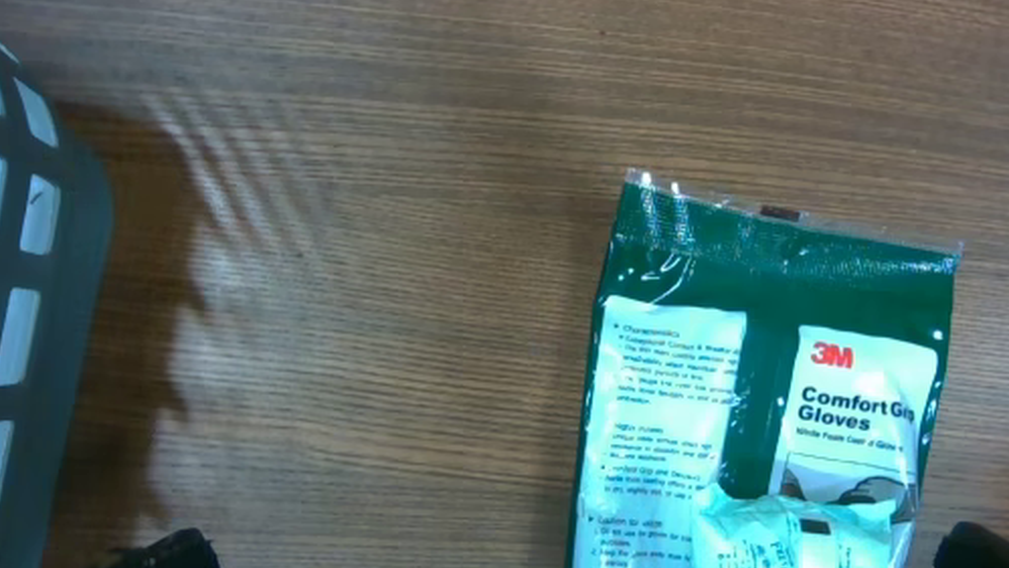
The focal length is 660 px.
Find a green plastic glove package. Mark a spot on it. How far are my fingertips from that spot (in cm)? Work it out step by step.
Where the fingertips would meet: pixel (589, 564), depth: about 9.5 cm
Green plastic glove package: pixel (775, 314), depth: about 23.5 cm
Ahead = object depth - fingertip depth = 23.5 - 9.5 = 14.0 cm
Right of the fingertips: about 6.5 cm
Down from the fingertips: about -4.0 cm
Distance = sqrt(ahead^2 + right^2 + down^2) = sqrt(14.0^2 + 6.5^2 + (-4.0)^2) = 15.9 cm
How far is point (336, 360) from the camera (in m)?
0.235
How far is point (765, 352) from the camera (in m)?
0.235
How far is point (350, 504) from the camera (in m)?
0.233
